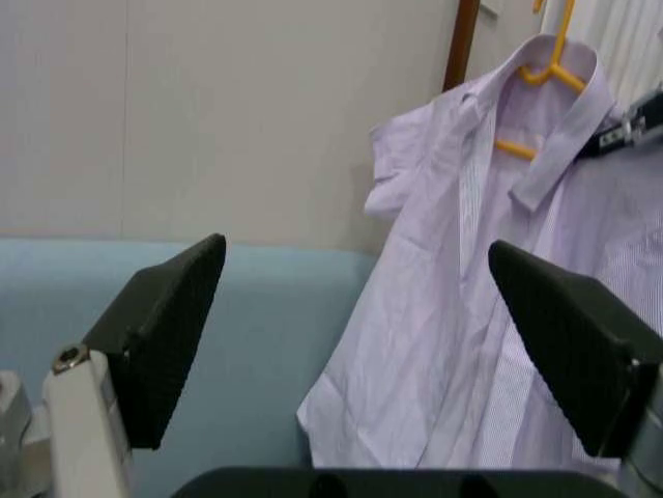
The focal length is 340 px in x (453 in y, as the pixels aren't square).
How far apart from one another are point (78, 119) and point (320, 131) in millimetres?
436

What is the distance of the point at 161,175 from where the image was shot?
0.610m

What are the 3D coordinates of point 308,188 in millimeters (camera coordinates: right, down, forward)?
(-47, -107, 760)

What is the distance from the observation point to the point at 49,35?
488mm

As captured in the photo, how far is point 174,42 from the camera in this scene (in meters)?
0.564

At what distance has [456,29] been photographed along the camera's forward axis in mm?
843

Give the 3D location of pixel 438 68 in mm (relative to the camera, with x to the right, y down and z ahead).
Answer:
(278, -346, 848)

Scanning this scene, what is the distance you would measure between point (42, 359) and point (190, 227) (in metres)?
0.274

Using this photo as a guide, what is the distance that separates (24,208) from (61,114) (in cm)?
12.6

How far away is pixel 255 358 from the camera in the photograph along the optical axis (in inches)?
27.79

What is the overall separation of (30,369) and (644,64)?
1349 millimetres

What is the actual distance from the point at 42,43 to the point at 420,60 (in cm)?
72.6

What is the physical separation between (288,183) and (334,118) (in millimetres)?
148

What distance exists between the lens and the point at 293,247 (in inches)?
29.57

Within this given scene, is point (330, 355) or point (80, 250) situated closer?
point (80, 250)

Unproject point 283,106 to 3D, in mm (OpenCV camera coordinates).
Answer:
(-93, -221, 684)

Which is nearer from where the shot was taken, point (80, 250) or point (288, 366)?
point (80, 250)

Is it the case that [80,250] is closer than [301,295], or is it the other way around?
[80,250]

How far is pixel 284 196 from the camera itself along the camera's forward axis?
738 mm

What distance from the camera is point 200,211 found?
2.167 ft

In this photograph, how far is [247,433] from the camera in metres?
0.741
